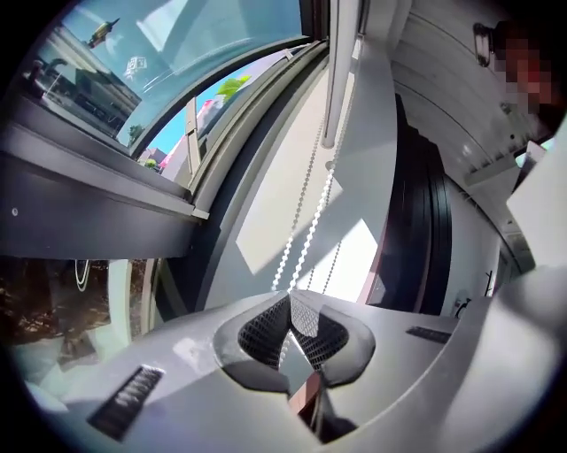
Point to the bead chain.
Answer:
(314, 222)

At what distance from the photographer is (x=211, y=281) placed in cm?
21.7

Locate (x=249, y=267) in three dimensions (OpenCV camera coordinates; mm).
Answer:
(-62, 71, 218)

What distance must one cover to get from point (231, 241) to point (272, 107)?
10.99 inches

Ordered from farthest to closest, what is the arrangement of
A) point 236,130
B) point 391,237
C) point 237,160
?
point 391,237
point 237,160
point 236,130

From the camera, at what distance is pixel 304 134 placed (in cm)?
24.2

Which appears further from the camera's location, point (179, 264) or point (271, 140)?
point (271, 140)

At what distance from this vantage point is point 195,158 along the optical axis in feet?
0.653

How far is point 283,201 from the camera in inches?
8.96

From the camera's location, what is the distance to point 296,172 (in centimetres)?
23.2

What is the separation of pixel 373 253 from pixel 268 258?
176mm

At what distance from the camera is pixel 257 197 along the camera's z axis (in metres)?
0.233

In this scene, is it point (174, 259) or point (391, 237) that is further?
point (391, 237)

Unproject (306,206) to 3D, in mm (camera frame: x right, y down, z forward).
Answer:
(34, -33, 222)

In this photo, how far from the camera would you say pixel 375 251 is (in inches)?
7.87

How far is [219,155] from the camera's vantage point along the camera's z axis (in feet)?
0.570

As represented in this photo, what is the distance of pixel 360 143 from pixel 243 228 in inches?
11.26

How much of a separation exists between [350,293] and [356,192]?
17.3 centimetres
